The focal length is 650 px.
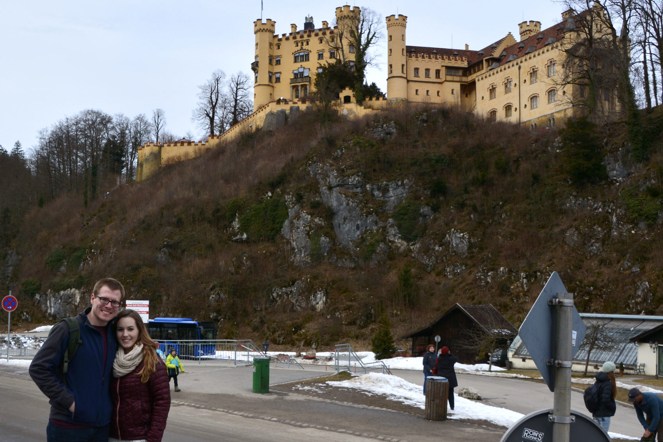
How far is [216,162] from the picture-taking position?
76.6 meters

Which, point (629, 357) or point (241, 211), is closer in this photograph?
point (629, 357)

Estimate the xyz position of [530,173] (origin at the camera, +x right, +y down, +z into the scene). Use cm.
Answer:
(1726, -409, 5658)

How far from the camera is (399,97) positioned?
7814 cm

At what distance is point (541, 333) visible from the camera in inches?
165

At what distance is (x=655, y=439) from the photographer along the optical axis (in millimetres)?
10741

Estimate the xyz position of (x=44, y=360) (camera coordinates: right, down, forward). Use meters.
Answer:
(-2.10, 1.02, 4.77)

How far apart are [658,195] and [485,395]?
107ft

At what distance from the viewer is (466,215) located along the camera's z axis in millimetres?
56413

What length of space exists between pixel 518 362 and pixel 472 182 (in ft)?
71.3

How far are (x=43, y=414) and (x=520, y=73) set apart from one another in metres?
64.0

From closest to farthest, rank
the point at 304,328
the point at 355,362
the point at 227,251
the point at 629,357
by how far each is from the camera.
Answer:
the point at 355,362
the point at 629,357
the point at 304,328
the point at 227,251

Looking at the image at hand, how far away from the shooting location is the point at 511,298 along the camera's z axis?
48.5 metres

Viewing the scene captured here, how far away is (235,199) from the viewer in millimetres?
65450

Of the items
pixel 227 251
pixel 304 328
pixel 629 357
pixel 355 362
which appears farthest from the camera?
pixel 227 251

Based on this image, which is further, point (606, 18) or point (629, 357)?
point (606, 18)

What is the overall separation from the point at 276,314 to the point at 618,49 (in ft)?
117

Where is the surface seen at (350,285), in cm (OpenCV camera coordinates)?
(157, 536, 5462)

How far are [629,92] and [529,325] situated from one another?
55.2 metres

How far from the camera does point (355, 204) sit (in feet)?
196

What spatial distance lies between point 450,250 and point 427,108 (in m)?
18.9

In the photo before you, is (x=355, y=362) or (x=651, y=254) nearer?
(x=355, y=362)

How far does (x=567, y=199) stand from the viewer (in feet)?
174
